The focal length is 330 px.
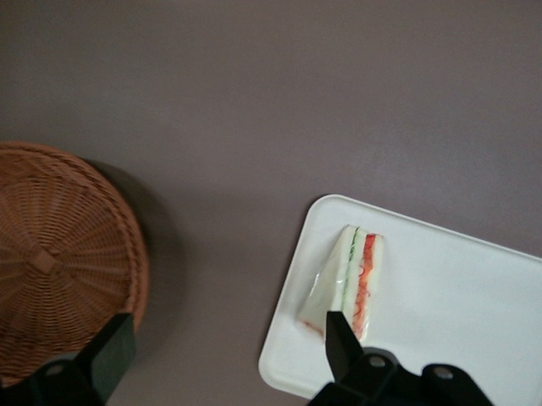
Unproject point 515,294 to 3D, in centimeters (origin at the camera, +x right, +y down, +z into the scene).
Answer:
(30.3, 11.0, 40.8)

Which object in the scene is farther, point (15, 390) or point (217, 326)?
point (217, 326)

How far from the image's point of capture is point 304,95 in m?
0.398

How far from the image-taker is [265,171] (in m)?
0.408

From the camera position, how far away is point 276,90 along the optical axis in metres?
0.398

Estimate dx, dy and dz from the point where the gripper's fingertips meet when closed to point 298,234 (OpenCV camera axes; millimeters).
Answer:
(44, -18, 250)

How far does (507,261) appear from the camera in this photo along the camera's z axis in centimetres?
40.6

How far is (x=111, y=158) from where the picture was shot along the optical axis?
0.412 metres

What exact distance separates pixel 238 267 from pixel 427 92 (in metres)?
0.316

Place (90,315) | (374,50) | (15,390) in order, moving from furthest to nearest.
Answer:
(90,315) > (374,50) > (15,390)

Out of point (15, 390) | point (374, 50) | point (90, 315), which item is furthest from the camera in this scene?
point (90, 315)

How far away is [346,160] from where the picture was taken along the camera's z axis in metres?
0.403

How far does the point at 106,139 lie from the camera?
0.410 metres

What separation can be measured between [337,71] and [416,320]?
1.068ft

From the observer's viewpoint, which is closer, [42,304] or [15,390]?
[15,390]

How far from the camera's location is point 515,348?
16.31 inches

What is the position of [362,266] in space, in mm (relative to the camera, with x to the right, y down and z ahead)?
(107, 71, 396)

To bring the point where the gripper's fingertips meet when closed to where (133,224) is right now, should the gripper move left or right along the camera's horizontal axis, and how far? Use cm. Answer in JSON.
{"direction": "left", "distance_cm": 14.4}

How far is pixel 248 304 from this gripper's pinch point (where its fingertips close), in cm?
27.2

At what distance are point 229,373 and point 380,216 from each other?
11.25 inches

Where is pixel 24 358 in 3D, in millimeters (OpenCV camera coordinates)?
(-313, 190, 412)

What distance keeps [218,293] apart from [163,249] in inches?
3.54

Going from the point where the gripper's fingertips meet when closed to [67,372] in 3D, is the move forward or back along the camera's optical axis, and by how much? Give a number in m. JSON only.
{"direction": "back", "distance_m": 0.065}

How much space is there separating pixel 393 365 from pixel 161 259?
14.48 inches

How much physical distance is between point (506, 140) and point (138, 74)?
17.90 inches

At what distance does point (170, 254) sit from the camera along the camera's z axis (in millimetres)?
421

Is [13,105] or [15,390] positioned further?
[13,105]
